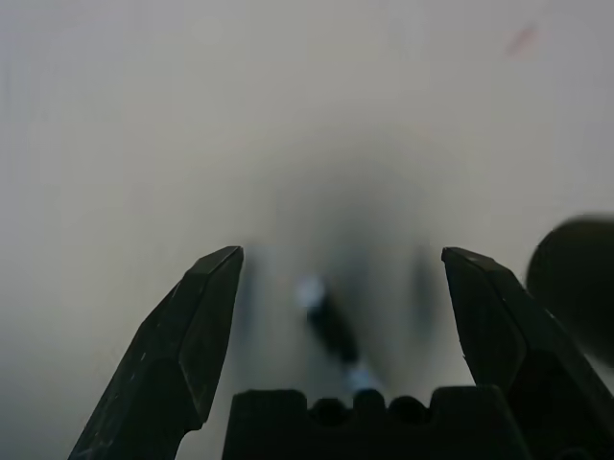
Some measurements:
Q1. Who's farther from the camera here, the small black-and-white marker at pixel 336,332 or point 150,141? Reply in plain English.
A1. The small black-and-white marker at pixel 336,332 is further away.

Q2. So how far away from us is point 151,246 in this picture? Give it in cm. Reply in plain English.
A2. The depth is 13.9cm.

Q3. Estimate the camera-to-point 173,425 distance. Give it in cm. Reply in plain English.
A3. Approximately 7.7cm.

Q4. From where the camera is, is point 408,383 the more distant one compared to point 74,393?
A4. Yep

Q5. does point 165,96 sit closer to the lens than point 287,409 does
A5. Nope

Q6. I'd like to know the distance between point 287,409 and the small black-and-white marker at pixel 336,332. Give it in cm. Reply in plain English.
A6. Around 10.2cm.

